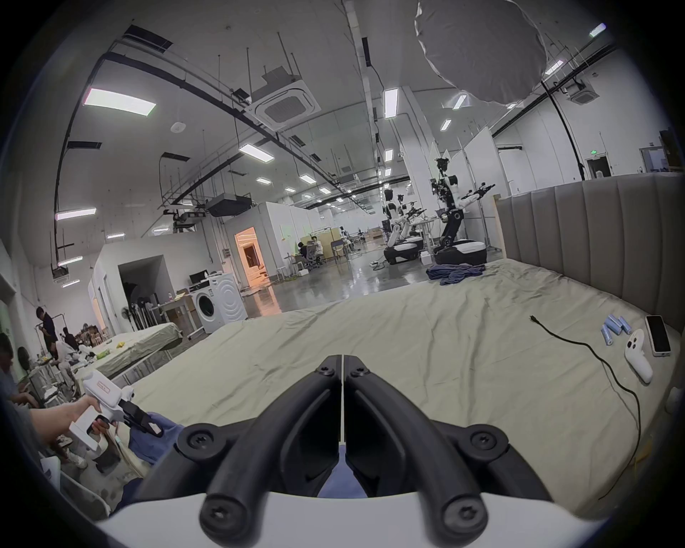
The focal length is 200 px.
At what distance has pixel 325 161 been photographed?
8153 millimetres

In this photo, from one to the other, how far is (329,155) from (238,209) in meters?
4.476

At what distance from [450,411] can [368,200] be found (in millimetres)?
8044

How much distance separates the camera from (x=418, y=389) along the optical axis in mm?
368

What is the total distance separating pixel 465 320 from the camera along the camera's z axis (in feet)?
1.819

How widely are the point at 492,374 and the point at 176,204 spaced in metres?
7.806

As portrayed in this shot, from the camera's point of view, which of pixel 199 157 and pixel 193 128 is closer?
pixel 193 128

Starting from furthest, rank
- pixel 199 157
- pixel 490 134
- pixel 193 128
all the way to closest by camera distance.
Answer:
pixel 199 157 → pixel 193 128 → pixel 490 134

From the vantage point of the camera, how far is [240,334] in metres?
1.037

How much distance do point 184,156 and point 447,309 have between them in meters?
8.238

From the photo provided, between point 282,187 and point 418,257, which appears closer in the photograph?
point 418,257

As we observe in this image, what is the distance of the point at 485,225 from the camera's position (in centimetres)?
293.3

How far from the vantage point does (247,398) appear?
462 mm

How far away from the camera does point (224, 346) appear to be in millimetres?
900

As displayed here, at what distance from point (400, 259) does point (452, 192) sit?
230.2 centimetres

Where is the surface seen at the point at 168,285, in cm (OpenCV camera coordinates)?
(-618.4, 38.1, 548.8)

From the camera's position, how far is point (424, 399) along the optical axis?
334mm

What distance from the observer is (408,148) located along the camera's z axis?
5477 mm

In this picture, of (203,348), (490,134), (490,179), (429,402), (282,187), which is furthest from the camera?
(282,187)

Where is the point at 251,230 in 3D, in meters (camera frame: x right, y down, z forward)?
(-3.701, -1.804, 7.639)

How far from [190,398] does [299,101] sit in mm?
3956

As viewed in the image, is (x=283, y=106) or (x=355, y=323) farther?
(x=283, y=106)

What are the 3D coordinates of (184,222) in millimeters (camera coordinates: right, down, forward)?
(-6108, -2030, 6150)
